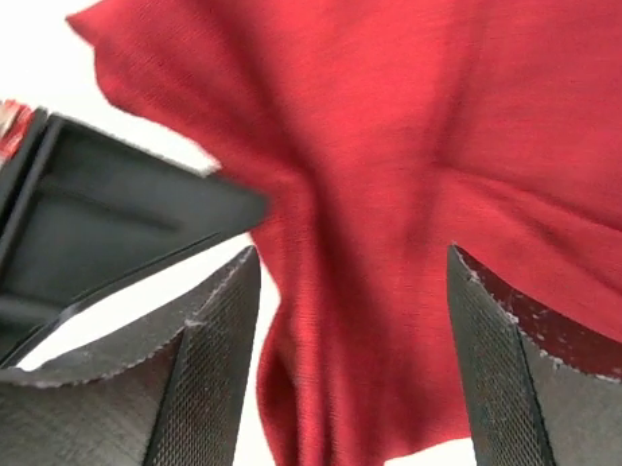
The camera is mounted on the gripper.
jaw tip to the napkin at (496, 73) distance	0.083 m
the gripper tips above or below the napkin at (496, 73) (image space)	below
